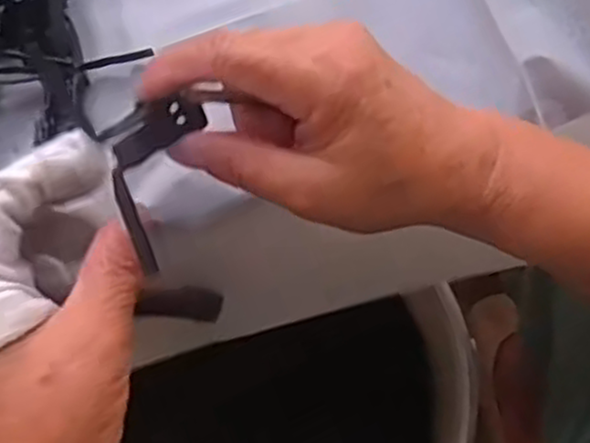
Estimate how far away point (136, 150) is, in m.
0.244
